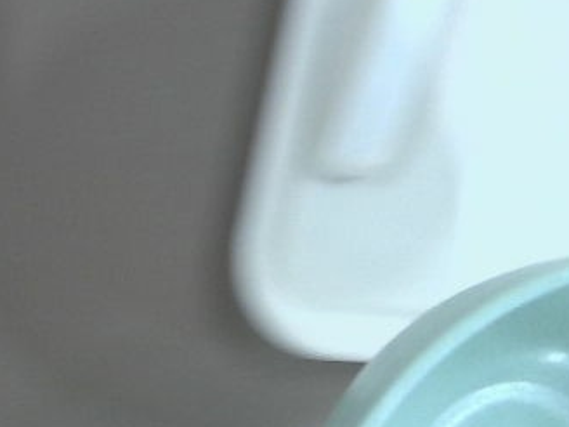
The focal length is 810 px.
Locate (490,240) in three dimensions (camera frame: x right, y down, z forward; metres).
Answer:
(0.066, 0.008, 0.265)

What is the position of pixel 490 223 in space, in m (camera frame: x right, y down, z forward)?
(0.066, 0.003, 0.264)

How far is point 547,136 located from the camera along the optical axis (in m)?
0.262

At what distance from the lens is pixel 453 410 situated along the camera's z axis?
19.2cm

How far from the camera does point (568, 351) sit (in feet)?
0.624

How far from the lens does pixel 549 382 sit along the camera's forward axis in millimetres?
195

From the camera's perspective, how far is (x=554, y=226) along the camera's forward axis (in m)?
0.272

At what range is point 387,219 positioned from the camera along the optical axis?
25.2 centimetres

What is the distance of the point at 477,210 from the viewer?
10.28 inches

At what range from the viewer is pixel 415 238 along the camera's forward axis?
257 mm

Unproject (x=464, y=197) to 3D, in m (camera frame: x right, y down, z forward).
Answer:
(0.056, -0.005, 0.258)

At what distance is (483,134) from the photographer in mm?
254
